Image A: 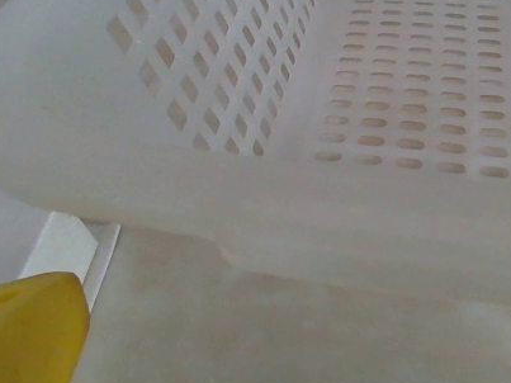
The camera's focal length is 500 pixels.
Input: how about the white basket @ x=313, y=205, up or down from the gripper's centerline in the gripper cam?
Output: Up
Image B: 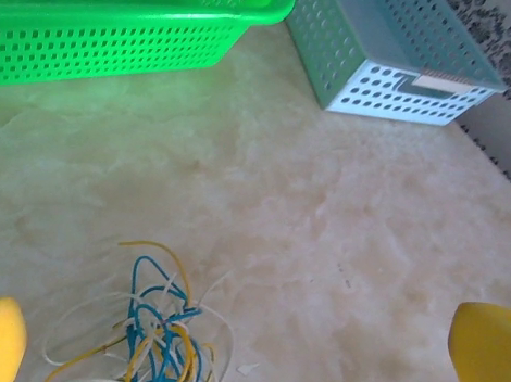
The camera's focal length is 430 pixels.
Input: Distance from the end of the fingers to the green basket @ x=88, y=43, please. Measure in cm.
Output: Approximately 25.2 cm
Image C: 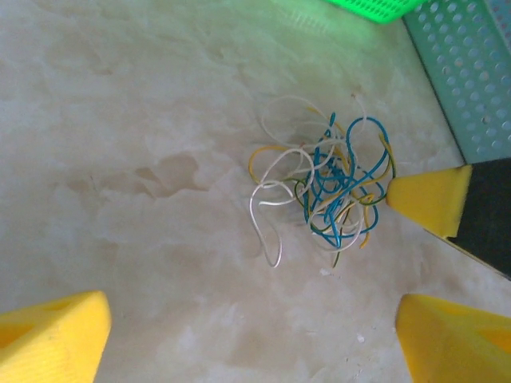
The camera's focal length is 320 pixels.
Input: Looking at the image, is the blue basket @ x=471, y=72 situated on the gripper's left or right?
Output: Right
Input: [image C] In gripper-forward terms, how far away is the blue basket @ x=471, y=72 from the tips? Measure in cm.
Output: Approximately 30.4 cm
